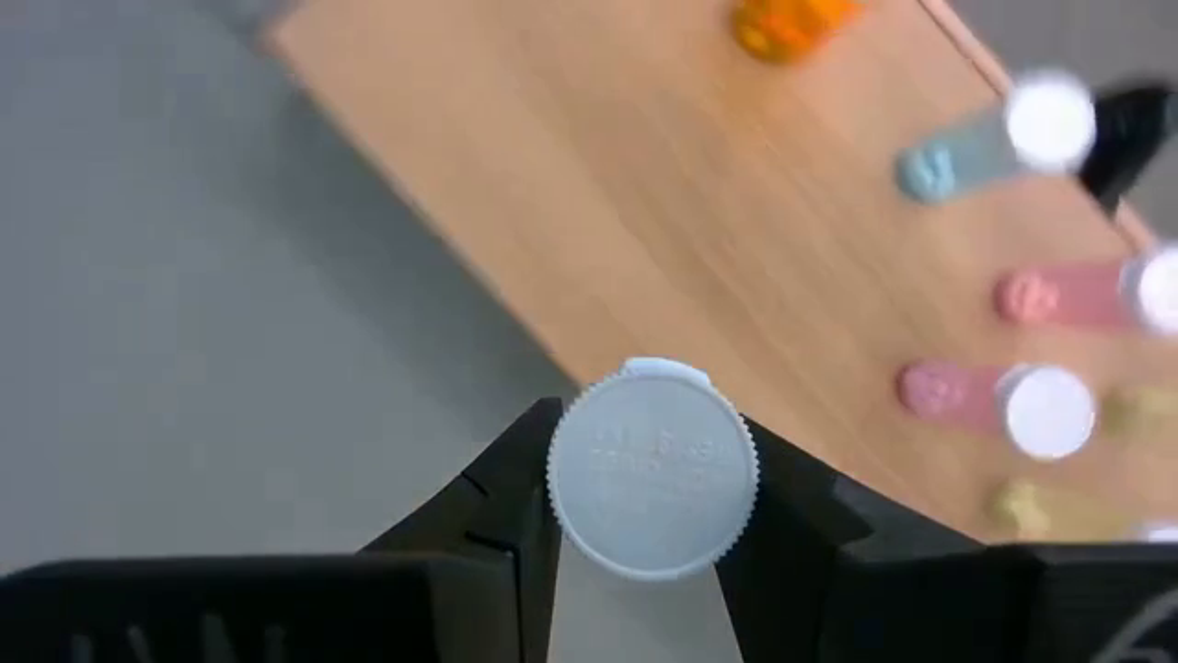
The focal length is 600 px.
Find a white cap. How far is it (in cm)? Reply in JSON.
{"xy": [652, 453], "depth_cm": 7.4}
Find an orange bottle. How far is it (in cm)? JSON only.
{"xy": [770, 34], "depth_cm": 21.8}
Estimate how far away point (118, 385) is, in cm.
26.8
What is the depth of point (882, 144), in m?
0.23
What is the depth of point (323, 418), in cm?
27.0
